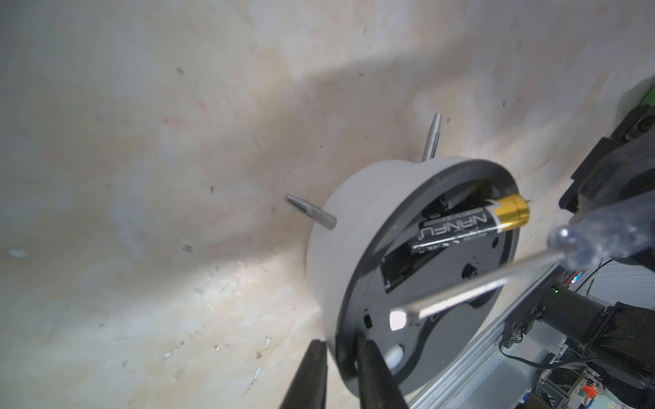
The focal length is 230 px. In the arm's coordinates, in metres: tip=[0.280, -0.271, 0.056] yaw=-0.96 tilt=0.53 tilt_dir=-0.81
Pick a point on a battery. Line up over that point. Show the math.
Battery: at (460, 226)
Going straight down, the gripper lands at: (297, 286)
Error right in the image ≈ 0.047 m
Error up in the image ≈ 0.045 m
Image right, in the arm's axes = (cos(yaw), sin(yaw)) = (cos(-0.96), sin(-0.96)) = (0.574, -0.819)
Image up, in the arm's axes = (-sin(yaw), cos(yaw)) = (0.819, 0.574)
Move = error right × image right + error up × image up = 0.047 × (0.574, -0.819) + 0.045 × (0.819, 0.574) = (0.064, -0.013) m
Goal = tip + move = (0.280, -0.271) + (0.064, -0.013) = (0.344, -0.284) m
Length of the move = √(0.064² + (-0.013)²) = 0.065 m
Lined up to begin with (within 0.02 m)? 0.065 ≥ 0.02, so no
